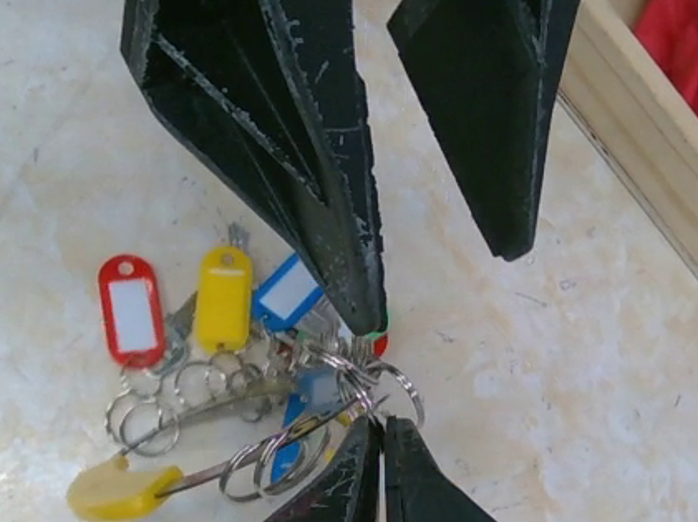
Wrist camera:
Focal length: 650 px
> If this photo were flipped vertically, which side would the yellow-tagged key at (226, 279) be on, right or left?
Left
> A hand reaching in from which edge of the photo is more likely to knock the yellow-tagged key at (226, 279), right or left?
Left
